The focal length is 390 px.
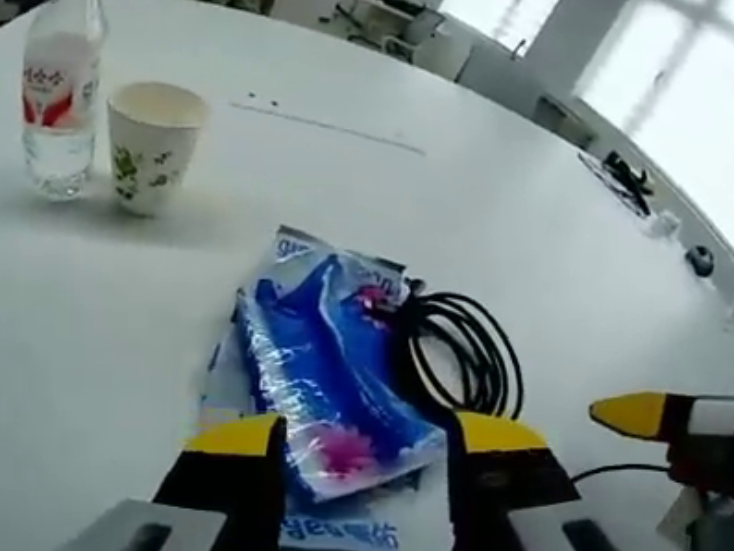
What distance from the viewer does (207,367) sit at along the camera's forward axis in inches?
8.03

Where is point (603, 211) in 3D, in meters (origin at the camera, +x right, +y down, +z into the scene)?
(0.604, -0.152, 0.853)

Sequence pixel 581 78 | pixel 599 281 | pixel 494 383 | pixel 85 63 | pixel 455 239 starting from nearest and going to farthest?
pixel 85 63 → pixel 494 383 → pixel 455 239 → pixel 599 281 → pixel 581 78

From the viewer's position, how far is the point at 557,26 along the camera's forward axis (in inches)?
97.50

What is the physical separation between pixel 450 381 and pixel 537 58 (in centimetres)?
337.4

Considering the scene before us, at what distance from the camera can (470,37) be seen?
330.1 centimetres

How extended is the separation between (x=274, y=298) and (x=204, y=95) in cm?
32.7

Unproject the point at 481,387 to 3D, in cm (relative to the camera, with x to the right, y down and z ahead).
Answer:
(8.4, 8.3, 27.0)

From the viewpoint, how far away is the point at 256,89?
1.547 feet

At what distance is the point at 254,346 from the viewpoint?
199mm

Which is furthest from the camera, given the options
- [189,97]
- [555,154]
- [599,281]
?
[555,154]

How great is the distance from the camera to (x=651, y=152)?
192.8 centimetres

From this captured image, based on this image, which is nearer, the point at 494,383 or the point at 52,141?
the point at 52,141

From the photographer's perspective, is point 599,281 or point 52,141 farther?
point 599,281

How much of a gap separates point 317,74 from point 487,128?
1.436 feet

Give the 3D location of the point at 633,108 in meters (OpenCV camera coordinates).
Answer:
(1.825, -1.097, 2.017)

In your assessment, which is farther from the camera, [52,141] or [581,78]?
[581,78]

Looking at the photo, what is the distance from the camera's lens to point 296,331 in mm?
215

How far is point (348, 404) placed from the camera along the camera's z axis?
0.194 meters

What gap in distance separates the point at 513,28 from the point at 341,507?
13.000ft

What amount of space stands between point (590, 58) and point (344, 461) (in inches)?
124.20

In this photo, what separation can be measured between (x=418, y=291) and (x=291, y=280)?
0.107m

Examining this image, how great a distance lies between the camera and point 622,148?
2.075 meters
